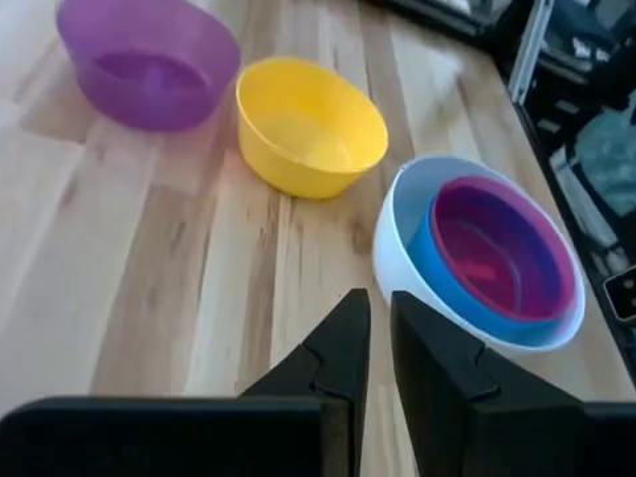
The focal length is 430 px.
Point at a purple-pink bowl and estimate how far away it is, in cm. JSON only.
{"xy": [153, 51], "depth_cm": 35.5}
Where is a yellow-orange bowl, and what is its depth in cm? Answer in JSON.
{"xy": [312, 131], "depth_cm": 38.4}
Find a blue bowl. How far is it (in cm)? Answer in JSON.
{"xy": [528, 333], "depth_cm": 28.8}
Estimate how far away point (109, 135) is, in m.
0.290
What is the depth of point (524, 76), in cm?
67.5
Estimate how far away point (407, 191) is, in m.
0.322
